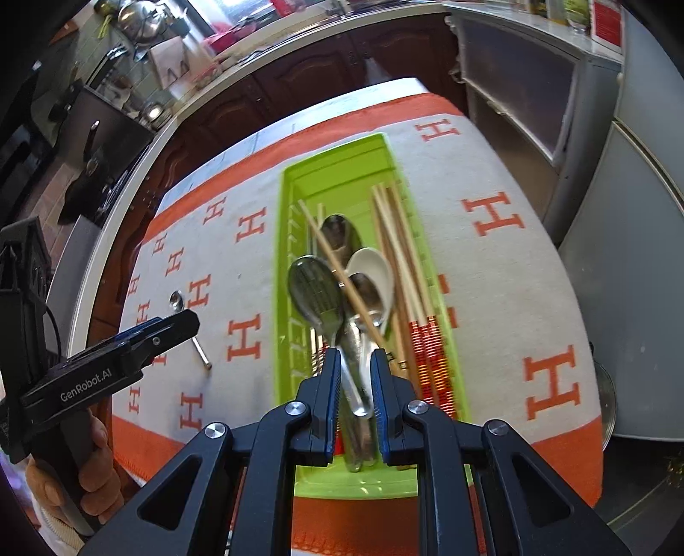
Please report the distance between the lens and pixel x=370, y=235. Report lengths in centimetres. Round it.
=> approx. 24 cm
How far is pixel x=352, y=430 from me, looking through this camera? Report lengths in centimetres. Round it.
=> approx. 17 cm
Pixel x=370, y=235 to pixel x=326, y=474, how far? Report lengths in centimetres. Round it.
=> approx. 21 cm
